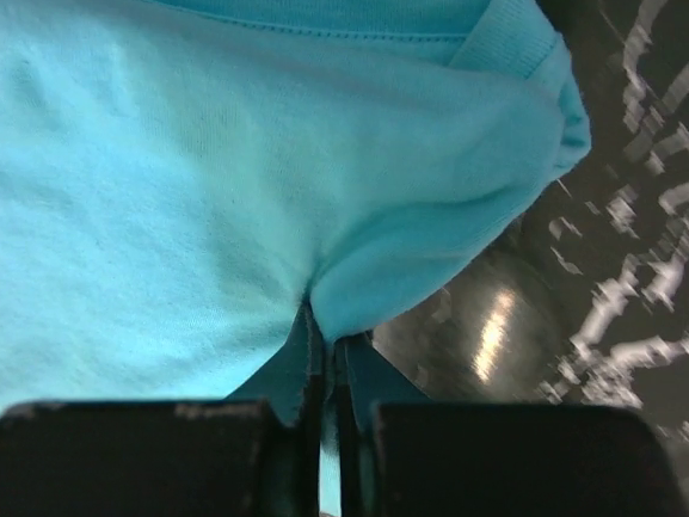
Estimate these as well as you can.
In this image, the depth of the spot at 192,269 is roughly 6 in.
Between the spot at 520,118 and the spot at 615,296, the one that lies farther from the camera is the spot at 615,296.
Comparing the spot at 251,16 and the spot at 505,250, the smaller distance from the camera belongs to the spot at 251,16.
